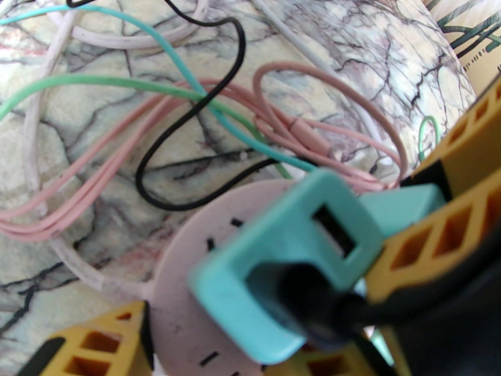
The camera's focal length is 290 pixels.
Which horizontal and vertical shift centers the end effector on the round pink socket? No need to be exact. Say it as you would aloud.

right: zero centimetres, then down: one centimetre

